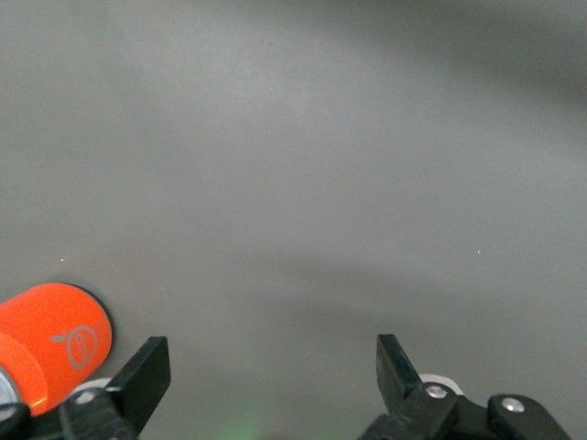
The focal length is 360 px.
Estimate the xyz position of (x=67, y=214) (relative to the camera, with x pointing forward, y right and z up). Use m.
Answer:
(0.612, -0.398, 0.017)

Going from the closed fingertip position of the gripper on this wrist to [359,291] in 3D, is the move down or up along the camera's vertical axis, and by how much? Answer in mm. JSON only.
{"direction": "down", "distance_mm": 56}

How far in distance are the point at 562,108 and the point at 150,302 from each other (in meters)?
0.756

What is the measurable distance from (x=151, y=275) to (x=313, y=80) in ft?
1.413

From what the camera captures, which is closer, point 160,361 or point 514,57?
point 160,361

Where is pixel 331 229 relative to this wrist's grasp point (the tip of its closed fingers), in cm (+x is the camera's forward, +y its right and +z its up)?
(43.6, 7.0, 5.3)

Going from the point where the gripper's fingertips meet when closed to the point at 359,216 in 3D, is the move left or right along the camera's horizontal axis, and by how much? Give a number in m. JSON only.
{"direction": "right", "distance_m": 0.115}

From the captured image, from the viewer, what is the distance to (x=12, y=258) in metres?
0.632

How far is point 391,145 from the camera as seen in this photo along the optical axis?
1.874 feet

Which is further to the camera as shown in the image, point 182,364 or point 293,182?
point 182,364

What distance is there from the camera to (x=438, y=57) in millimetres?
545

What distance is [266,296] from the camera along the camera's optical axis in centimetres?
62.6

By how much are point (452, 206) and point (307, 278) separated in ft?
0.886

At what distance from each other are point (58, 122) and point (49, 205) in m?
0.143

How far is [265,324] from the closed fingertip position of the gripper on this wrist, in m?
0.488

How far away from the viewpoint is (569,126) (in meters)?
0.556

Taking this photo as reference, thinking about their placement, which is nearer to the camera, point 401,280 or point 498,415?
point 498,415

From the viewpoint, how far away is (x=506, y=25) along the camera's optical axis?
20.98 inches

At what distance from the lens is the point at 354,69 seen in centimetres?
55.2

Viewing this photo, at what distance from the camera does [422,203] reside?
586 millimetres

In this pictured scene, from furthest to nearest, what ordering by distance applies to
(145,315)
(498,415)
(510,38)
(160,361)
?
(145,315), (510,38), (160,361), (498,415)

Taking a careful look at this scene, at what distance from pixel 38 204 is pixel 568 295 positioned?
3.047ft

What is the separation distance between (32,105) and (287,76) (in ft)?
1.388

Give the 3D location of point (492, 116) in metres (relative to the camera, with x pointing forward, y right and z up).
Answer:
(0.557, 0.309, 0.169)

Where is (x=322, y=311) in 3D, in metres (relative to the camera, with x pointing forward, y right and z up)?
(0.627, 0.046, -0.154)

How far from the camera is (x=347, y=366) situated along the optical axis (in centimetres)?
64.5

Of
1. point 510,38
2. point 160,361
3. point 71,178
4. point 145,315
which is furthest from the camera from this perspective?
point 145,315
